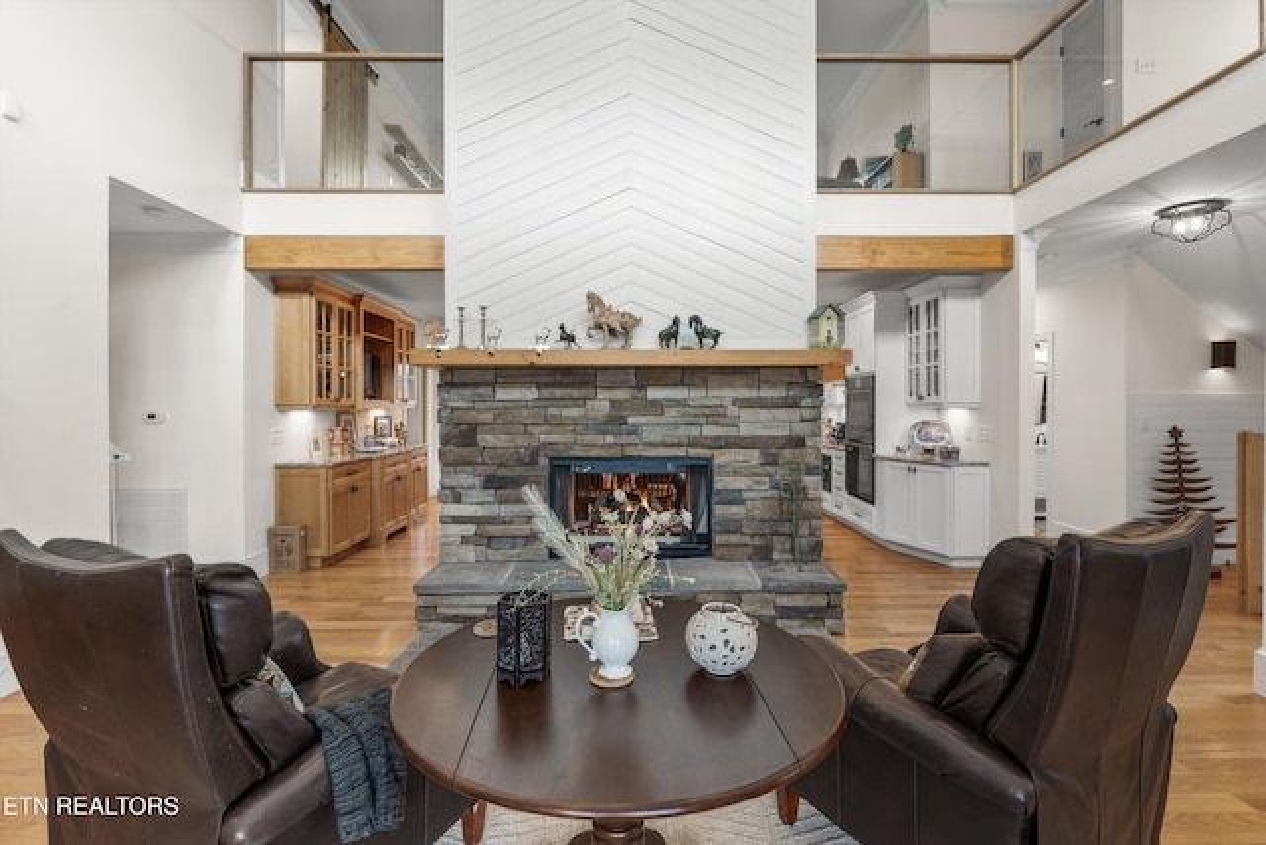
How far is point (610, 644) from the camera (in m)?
1.650
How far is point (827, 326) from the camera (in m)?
3.998
